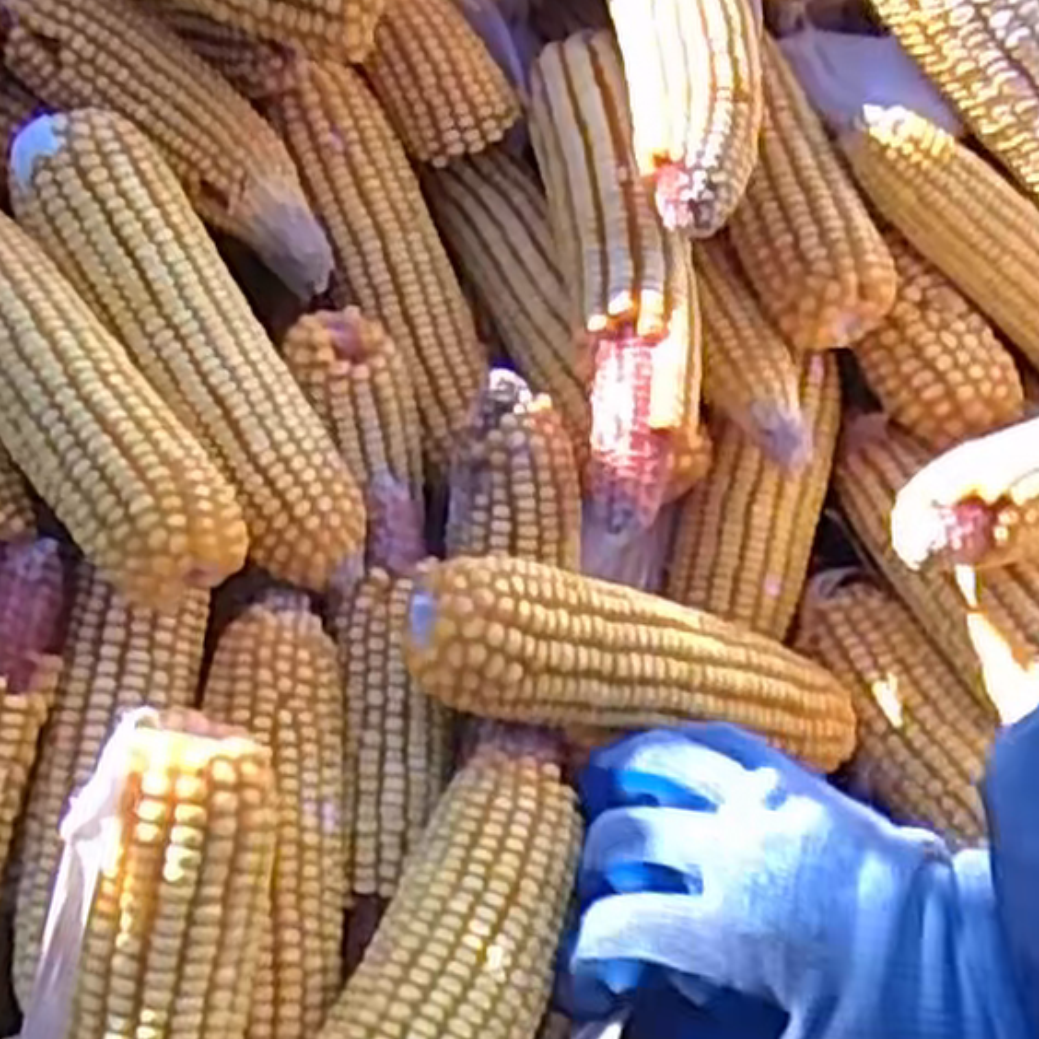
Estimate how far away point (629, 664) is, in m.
0.479
